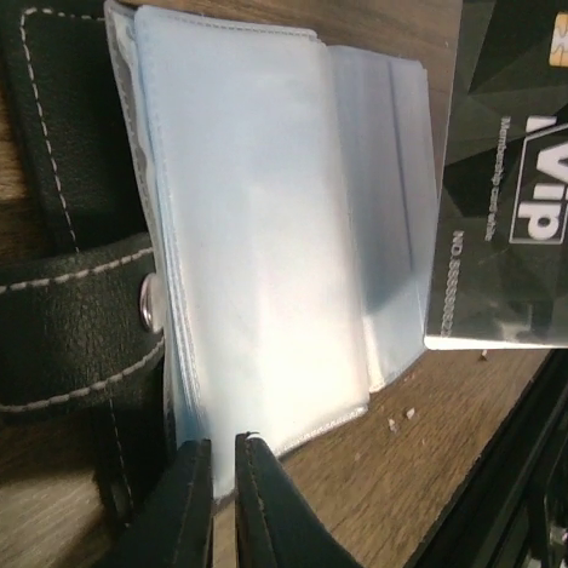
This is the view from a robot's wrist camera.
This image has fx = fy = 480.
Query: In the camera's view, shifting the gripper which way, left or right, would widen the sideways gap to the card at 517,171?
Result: left
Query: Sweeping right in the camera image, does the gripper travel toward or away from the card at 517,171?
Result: toward
